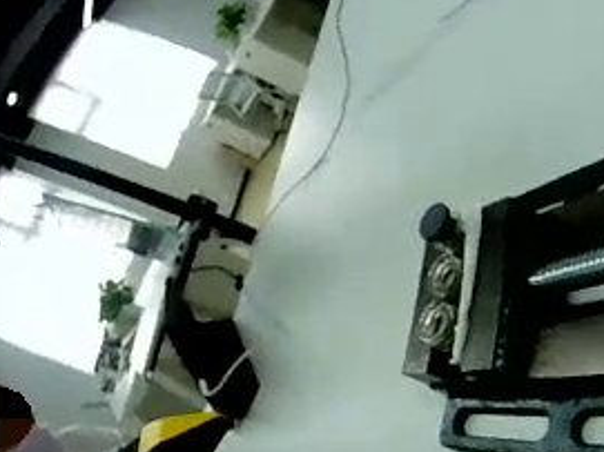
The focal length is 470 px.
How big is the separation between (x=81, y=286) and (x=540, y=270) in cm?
420.9

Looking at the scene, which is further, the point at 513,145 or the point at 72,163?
the point at 72,163

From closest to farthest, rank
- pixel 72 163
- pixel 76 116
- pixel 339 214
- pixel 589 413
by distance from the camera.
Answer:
pixel 589 413, pixel 339 214, pixel 72 163, pixel 76 116

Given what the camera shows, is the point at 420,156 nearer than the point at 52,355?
Yes

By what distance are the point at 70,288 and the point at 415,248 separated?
407.5cm

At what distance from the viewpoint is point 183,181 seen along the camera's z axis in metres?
4.36

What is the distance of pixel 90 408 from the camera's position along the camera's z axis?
3.70 meters

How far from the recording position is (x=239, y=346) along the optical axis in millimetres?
617

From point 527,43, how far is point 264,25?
11.672 feet

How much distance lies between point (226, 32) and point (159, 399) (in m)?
3.04

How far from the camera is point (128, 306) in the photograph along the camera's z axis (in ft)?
10.88

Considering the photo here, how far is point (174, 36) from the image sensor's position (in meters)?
4.46

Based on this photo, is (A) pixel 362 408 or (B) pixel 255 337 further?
(B) pixel 255 337

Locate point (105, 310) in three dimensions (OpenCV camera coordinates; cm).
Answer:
(-146.1, 62.7, 328.0)

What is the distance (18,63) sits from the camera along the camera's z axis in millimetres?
3221

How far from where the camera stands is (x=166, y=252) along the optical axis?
937 millimetres

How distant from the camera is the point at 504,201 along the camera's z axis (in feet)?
0.67

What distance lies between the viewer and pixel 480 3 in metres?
0.38

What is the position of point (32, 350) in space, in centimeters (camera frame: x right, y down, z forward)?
(-237.1, 108.9, 359.0)

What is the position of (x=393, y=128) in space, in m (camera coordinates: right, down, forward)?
(0.093, -0.098, 0.463)

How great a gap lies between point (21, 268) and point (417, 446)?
4.26 metres

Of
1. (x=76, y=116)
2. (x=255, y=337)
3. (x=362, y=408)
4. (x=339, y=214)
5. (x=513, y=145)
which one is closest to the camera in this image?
(x=513, y=145)

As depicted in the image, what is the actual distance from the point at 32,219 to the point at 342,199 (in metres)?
4.02
